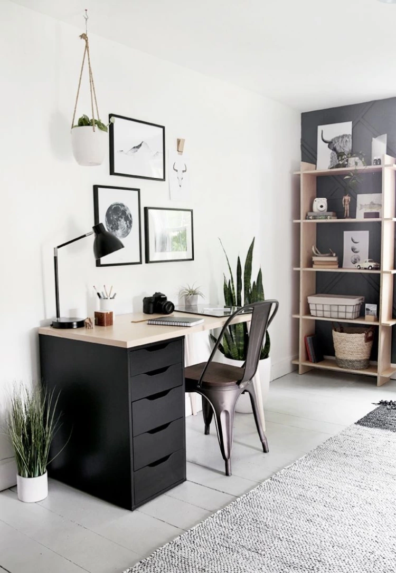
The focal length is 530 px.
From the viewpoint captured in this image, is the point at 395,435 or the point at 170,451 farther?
the point at 395,435

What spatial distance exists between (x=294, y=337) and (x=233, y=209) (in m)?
1.53

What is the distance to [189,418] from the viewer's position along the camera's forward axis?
12.0 feet

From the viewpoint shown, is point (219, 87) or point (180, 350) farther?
point (219, 87)

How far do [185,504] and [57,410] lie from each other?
796mm

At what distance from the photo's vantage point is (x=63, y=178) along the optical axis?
2.86 meters

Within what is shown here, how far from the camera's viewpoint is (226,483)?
2643mm

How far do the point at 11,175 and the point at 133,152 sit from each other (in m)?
0.88

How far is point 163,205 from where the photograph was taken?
138 inches

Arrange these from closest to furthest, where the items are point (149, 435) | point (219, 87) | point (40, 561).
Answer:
point (40, 561) → point (149, 435) → point (219, 87)

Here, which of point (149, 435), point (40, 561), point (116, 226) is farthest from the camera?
point (116, 226)

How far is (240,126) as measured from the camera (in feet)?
13.6

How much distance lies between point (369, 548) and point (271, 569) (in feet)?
1.37

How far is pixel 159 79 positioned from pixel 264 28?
78 centimetres

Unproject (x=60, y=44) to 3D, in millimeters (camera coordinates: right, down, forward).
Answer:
(-725, -1281, 2807)

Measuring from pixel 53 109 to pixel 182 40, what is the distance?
0.90m

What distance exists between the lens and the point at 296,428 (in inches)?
133

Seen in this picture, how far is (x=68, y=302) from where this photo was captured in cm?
292

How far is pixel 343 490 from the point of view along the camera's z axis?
2543mm

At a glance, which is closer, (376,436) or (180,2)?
(180,2)

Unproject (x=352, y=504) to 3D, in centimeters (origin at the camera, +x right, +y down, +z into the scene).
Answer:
(70, 99, 241)

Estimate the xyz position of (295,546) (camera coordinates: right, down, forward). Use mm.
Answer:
(379, 1015, 2072)

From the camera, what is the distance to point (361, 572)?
6.25 feet
